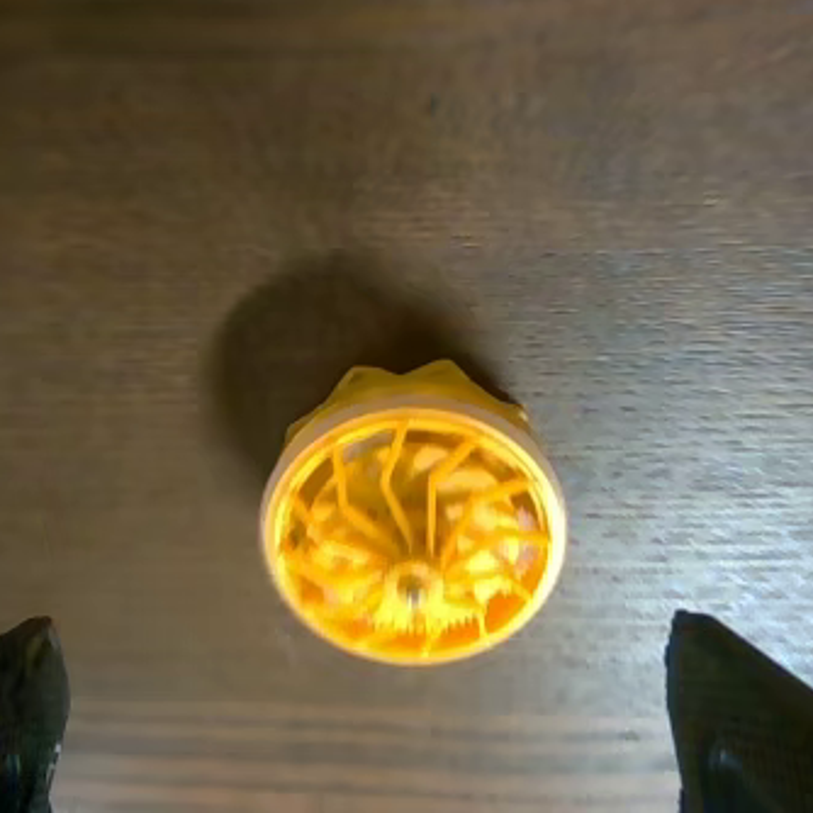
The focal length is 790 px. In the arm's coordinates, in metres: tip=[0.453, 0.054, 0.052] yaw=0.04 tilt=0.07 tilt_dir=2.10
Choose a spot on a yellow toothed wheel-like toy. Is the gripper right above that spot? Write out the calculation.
Yellow toothed wheel-like toy: pixel (415, 497)
Spot straight below the gripper: (354, 501)
Offset right in the image ≈ 0.010 m
Offset up in the image ≈ 0.001 m
Image right, in the arm's axes = (cos(yaw), sin(yaw)) = (cos(0.04), sin(0.04)) = (0.999, 0.040)
Image up, in the arm's axes = (-sin(yaw), cos(yaw)) = (-0.040, 0.999)
Move = offset right × image right + offset up × image up = 0.010 × (0.999, 0.040) + 0.001 × (-0.040, 0.999) = (0.010, 0.001) m
Goal = tip + move = (0.453, 0.054) + (0.010, 0.001) = (0.463, 0.055) m
Distance to move = √(0.010² + 0.001²) = 0.010 m
Lined up (within 0.02 m)? 0.010 < 0.02, so yes
